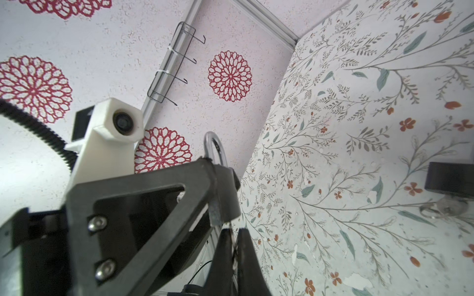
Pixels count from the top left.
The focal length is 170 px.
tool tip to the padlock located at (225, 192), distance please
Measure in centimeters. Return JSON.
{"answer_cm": 2.7}
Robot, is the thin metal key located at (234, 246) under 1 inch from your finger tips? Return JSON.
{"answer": true}
